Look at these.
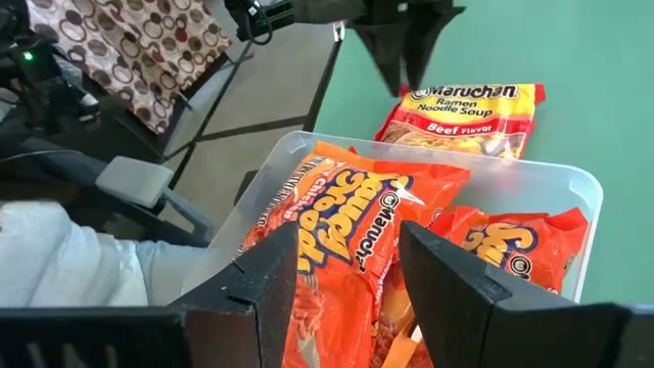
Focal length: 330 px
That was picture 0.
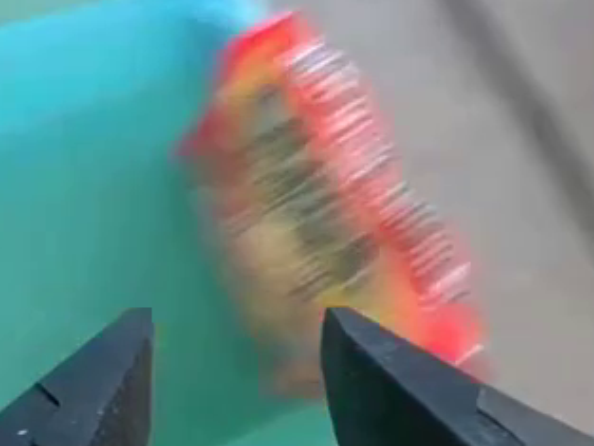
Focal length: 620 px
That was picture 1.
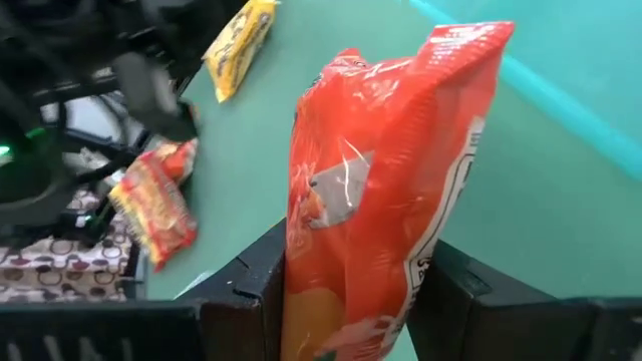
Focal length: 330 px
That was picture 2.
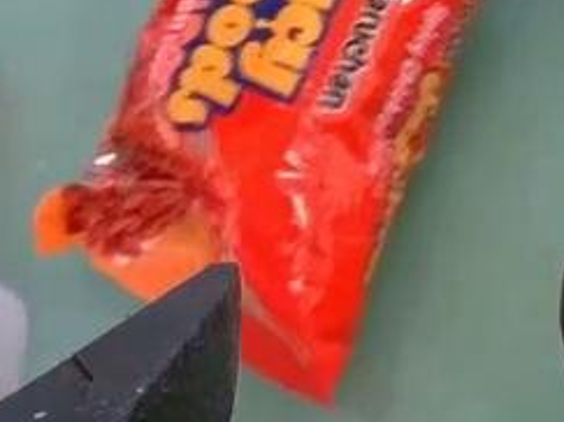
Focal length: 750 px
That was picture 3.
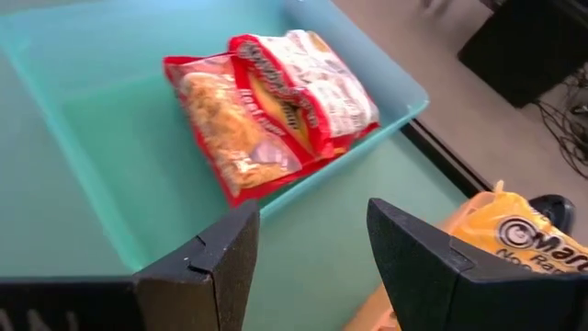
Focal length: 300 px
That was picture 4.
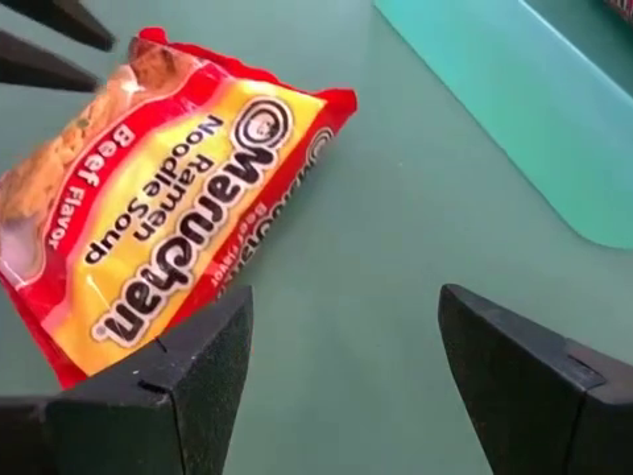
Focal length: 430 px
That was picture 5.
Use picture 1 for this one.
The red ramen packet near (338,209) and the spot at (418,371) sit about 13 cm from each other.
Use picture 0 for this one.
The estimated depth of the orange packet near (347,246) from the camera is 17 cm.
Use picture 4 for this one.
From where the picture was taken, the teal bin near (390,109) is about 29 cm away.
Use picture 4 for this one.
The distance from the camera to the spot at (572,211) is 28 cm.
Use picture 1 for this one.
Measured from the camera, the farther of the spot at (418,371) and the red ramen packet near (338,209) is the red ramen packet near (338,209).
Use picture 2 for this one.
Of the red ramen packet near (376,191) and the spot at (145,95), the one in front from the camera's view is the red ramen packet near (376,191).
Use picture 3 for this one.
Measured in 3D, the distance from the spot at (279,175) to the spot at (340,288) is 3 cm.
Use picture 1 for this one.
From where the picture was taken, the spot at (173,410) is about 26 cm away.
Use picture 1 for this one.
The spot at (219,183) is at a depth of 26 cm.
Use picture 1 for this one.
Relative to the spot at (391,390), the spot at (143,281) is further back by 19 cm.
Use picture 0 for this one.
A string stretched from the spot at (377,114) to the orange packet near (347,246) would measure 26 cm.
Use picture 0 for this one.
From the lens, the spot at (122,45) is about 255 cm away.
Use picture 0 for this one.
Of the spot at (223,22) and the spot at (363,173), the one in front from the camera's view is the spot at (363,173).
